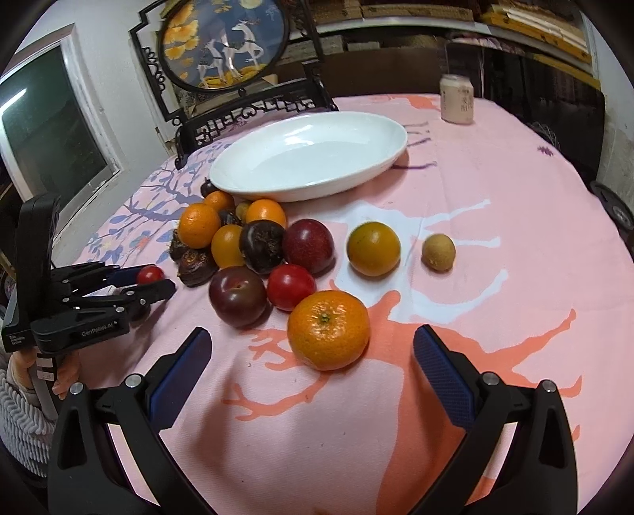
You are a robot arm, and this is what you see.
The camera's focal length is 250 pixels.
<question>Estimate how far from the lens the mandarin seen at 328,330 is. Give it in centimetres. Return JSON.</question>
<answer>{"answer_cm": 11.5}</answer>
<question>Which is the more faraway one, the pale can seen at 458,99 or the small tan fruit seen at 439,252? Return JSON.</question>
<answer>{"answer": "pale can"}</answer>
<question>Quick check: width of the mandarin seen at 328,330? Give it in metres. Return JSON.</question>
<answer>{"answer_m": 0.043}</answer>
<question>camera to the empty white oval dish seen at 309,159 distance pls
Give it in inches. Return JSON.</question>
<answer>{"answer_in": 12.0}</answer>
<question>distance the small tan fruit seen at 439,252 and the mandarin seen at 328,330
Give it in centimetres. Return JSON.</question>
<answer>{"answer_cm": 9.0}</answer>
